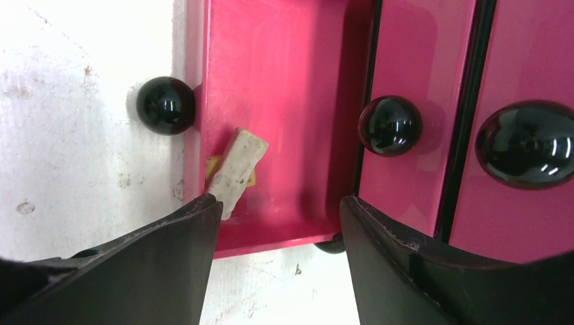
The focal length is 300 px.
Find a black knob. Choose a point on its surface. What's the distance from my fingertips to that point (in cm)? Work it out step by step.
Where the fingertips would meet: pixel (278, 198), depth ≈ 14.9 cm
Black knob: pixel (524, 138), depth ≈ 9.3 cm
Ahead = object depth - fingertip depth = 9.3 - 14.9 = -5.6 cm
Right of the fingertips ≈ 8.0 cm
Down from the fingertips ≈ -2.6 cm
Total distance = √(ahead² + right² + down²) = √((-5.6)² + 8.0² + (-2.6)²) = 10.1 cm
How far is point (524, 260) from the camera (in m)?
0.109
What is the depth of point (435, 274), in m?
0.058
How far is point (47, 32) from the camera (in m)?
0.140
